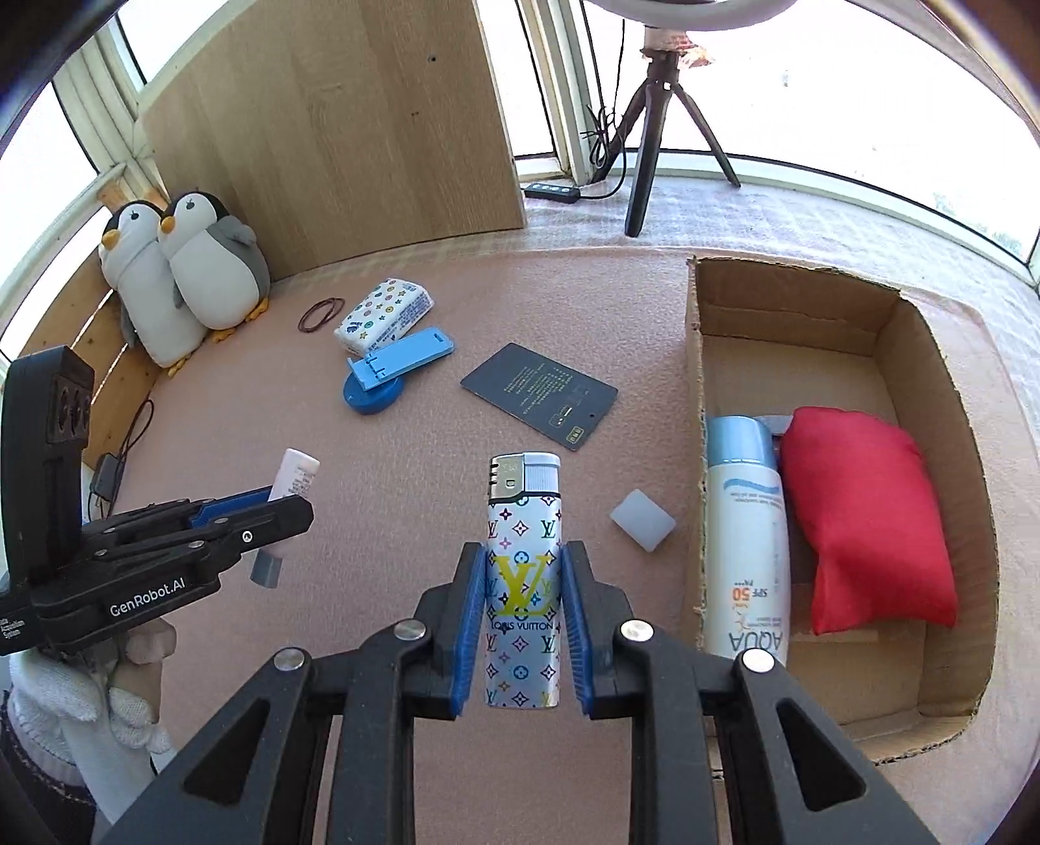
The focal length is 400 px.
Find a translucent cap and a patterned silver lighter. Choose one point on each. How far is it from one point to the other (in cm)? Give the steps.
Translucent cap: pixel (642, 522), depth ~ 19.7 cm
Patterned silver lighter: pixel (524, 533), depth ~ 11.1 cm
Offset in the image plane ~ 6.2 cm
Depth offset = 19.7 - 11.1 = 8.6 cm
Distance = sqrt(offset in the image plane**2 + depth offset**2) = sqrt(6.2**2 + 8.6**2) = 10.6 cm
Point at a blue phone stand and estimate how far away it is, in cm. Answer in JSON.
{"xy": [409, 353], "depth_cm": 29.0}
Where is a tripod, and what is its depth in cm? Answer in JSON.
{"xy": [657, 130], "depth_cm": 26.3}
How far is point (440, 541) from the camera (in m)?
0.23
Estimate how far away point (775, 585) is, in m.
0.14
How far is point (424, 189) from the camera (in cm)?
35.1
